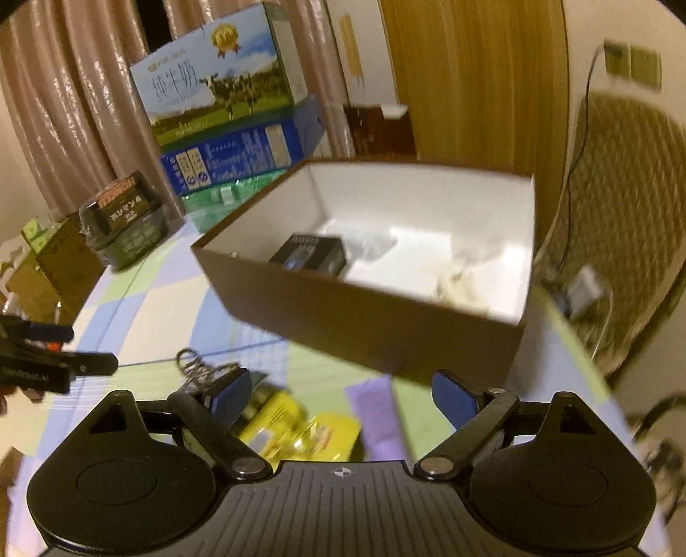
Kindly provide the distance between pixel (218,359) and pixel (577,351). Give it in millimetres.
Somewhere around 420 millimetres.
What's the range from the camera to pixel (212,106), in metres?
The camera is 0.436 metres from pixel (212,106).
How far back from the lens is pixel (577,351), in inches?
About 10.6 inches.
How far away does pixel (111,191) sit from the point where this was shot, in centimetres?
It's 52.1 centimetres away.
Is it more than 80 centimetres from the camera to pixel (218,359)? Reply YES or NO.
NO
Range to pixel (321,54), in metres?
Maybe 1.120 metres.
